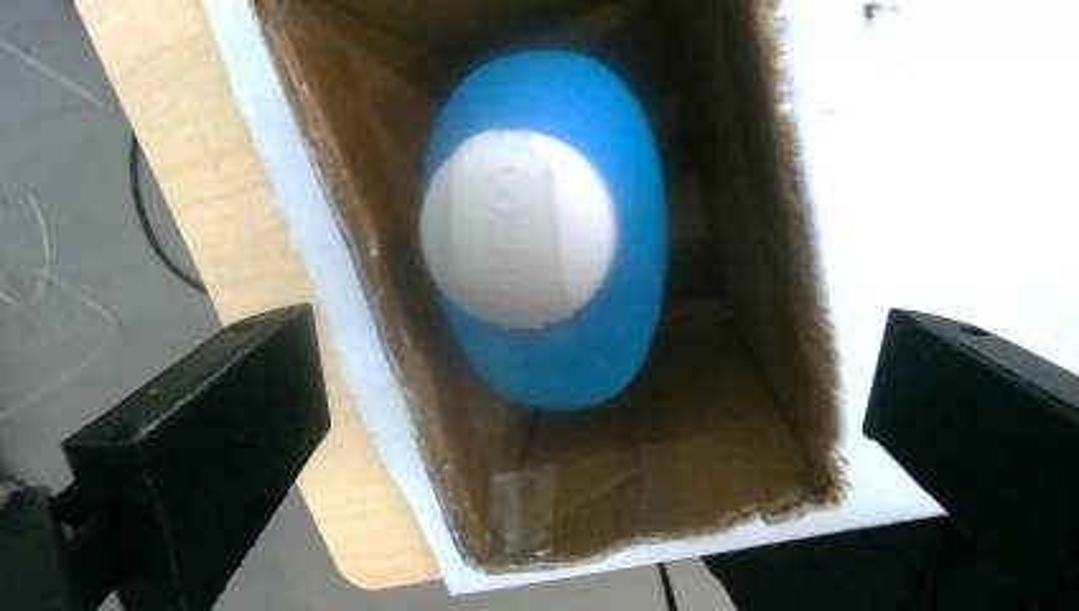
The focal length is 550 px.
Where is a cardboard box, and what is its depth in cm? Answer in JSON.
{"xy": [706, 451], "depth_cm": 15.7}
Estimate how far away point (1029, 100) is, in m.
0.237
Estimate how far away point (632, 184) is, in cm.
10.3
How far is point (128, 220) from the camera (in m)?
1.082
